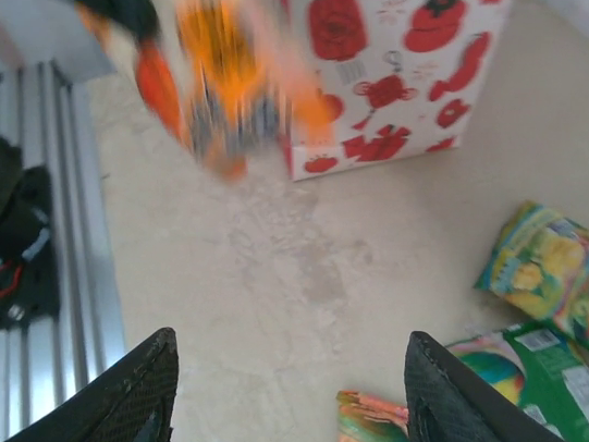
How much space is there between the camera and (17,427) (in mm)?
369

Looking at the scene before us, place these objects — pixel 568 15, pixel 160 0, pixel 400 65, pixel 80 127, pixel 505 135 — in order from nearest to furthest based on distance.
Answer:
pixel 160 0, pixel 400 65, pixel 505 135, pixel 80 127, pixel 568 15

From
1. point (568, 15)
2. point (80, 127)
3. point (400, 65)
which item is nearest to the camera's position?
point (400, 65)

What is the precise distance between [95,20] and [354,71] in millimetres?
271

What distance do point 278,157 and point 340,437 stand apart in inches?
12.13

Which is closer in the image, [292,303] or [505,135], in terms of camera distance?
[292,303]

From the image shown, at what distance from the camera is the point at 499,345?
14.45 inches

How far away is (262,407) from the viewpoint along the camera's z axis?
0.370 meters

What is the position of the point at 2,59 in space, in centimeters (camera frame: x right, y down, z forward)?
(-42.7, -23.6, 60.9)

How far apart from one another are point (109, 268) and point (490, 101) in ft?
1.655

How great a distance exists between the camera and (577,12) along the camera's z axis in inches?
24.26

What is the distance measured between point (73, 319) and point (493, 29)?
0.476 metres

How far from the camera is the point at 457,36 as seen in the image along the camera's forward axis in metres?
0.359

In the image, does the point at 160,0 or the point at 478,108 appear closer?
the point at 160,0

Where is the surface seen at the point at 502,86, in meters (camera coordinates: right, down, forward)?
(0.278, -0.180, 0.567)

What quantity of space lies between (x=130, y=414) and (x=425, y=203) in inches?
17.37

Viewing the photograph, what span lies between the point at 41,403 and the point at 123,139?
311 mm

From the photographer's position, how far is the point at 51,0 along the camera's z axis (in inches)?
22.39

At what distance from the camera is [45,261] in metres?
0.444

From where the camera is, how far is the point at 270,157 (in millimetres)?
517

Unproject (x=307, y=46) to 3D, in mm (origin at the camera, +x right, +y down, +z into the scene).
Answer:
(10, -140, 339)

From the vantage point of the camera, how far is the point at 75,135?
0.564 m

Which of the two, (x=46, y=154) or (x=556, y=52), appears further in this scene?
(x=556, y=52)
